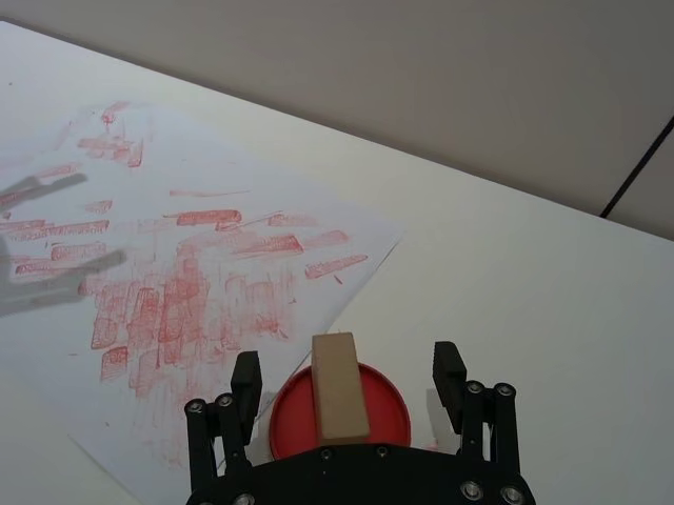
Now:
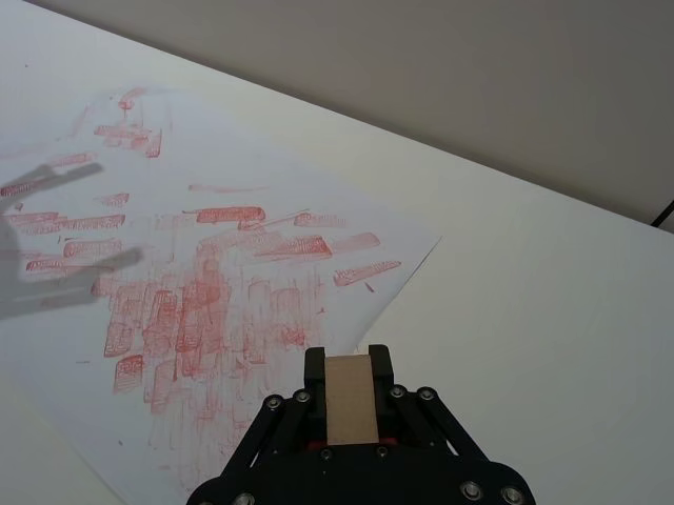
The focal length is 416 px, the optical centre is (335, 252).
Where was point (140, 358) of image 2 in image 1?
[125, 349]
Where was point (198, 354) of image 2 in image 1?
[179, 343]
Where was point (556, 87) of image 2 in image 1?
[504, 92]
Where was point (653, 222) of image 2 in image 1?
[601, 213]
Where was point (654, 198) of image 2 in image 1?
[598, 190]
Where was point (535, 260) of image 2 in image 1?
[491, 250]
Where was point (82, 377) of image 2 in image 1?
[71, 367]
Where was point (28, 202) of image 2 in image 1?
[16, 211]
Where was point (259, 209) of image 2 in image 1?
[236, 212]
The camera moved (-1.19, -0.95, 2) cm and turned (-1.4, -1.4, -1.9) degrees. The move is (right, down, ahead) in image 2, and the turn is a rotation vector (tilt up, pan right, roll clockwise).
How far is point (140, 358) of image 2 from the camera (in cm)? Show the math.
Same point in image 1: (125, 349)
Lens distortion: small
Corrected for the turn = (125, 349) rotated by (1.4, 1.4, 1.9) degrees = (136, 331)
Disparity in y = 331 - 358 = -27 px
Pixels from centre = 331 - 252 = 79 px
Depth = (focal length * move down - pixels from centre * move ahead) / disparity = (416 * (-0.95) - 79 * 2) / (-27) = (-395.2 - 158) / (-27) = -553.2 / (-27) = 20.5 cm
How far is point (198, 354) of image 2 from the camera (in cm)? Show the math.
Same point in image 1: (179, 343)
Lens distortion: small
Corrected for the turn = (179, 343) rotated by (1.4, 1.4, 1.9) degrees = (189, 327)
Disparity in y = 327 - 354 = -27 px
Pixels from centre = 327 - 252 = 75 px
Depth = (focal length * move down - pixels from centre * move ahead) / disparity = (416 * (-0.95) - 75 * 2) / (-27) = (-395.2 - 150) / (-27) = -545.2 / (-27) = 20.2 cm
